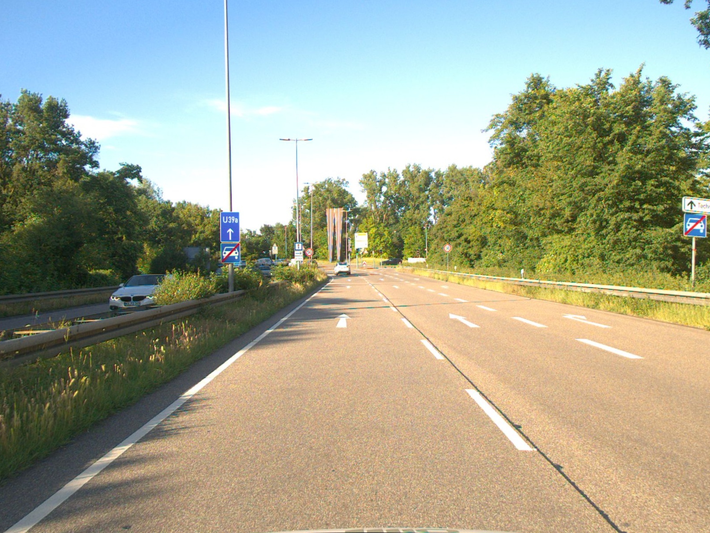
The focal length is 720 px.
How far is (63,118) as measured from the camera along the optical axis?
217 feet

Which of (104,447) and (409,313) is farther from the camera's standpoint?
(409,313)

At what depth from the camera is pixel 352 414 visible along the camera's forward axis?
7.46m

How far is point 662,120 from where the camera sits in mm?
32112

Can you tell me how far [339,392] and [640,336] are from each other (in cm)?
919

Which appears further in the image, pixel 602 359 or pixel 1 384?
pixel 602 359

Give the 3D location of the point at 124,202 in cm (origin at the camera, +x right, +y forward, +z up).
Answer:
(-2251, 7017, 591)

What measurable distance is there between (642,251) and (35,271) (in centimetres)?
2985

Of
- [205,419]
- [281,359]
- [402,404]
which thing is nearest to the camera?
[205,419]

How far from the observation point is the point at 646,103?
3304 centimetres

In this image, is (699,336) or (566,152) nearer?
(699,336)

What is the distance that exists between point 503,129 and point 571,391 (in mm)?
49314

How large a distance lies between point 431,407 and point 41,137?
6133 centimetres

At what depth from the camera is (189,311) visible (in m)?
15.4

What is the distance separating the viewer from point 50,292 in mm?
36050

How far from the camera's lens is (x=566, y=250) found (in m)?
40.9

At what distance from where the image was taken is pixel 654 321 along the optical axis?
765 inches

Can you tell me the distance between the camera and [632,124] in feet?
104

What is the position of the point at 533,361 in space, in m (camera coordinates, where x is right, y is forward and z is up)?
(2.92, 11.68, -1.47)

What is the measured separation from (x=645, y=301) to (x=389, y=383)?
1400cm

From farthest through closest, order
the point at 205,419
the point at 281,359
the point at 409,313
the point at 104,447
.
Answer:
the point at 409,313 → the point at 281,359 → the point at 205,419 → the point at 104,447

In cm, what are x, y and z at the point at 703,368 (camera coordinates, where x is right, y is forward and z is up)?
(525, 1076, -147)

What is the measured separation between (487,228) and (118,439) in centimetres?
6227
